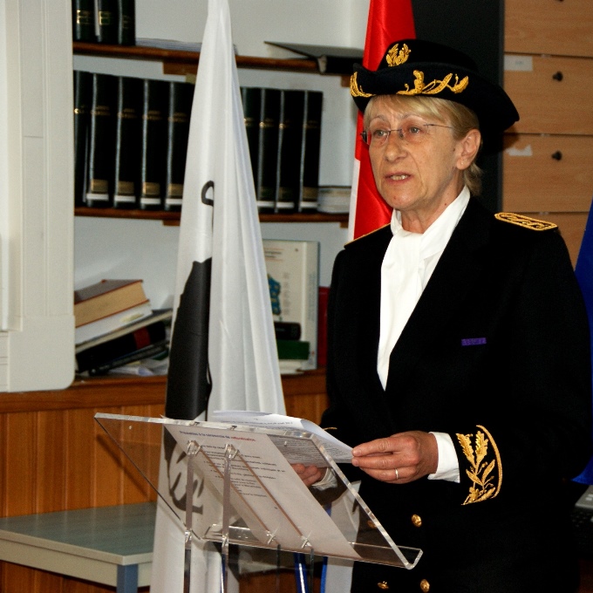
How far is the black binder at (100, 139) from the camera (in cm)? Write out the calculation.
Edge pixels: (105, 74), (98, 205)
True size: about 29.7 cm
Size in the image = sqrt((105 - 98)^2 + (205 - 74)^2) = 131 px
Focal length: about 2230 px
Depth = focal length * true size / size in the image = 2230 * 29.7 / 131 = 505.6 cm
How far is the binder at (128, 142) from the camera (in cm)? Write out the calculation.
Edge pixels: (131, 77), (125, 207)
True size: about 29.8 cm
Size in the image = sqrt((131 - 125)^2 + (207 - 77)^2) = 130 px
Depth = focal length * true size / size in the image = 2230 * 29.8 / 130 = 511.2 cm
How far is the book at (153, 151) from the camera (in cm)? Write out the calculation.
Edge pixels: (156, 79), (151, 209)
True size: about 30.0 cm
Size in the image = sqrt((156 - 151)^2 + (209 - 79)^2) = 130 px
Depth = focal length * true size / size in the image = 2230 * 30.0 / 130 = 514.6 cm
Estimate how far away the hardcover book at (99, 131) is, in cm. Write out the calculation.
Edge pixels: (105, 74), (98, 205)
True size: about 29.7 cm
Size in the image = sqrt((105 - 98)^2 + (205 - 74)^2) = 131 px
Depth = focal length * true size / size in the image = 2230 * 29.7 / 131 = 505.6 cm
